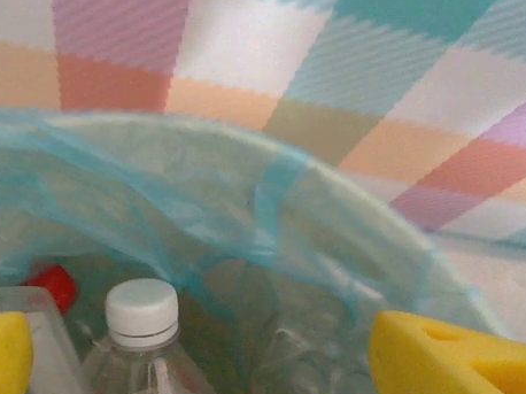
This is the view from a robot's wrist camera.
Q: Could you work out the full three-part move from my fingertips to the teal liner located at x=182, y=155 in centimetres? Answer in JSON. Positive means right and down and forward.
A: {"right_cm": -0.6, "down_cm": -0.2, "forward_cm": 8.4}
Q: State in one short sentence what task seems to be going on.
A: The gripper seems to be putting trash into a bin or taking it out.
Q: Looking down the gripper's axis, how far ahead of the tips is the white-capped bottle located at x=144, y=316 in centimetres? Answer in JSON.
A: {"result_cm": 7.5}
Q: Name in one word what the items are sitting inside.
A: Bin
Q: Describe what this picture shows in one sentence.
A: Yellow gripper fingers are over a round bin lined with a translucent teal bag, which holds a clear bottle with a white cap, other clear plastic and something red, with a colourful checked fabric behind it.
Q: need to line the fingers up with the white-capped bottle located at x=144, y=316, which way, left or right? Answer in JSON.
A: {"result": "left"}
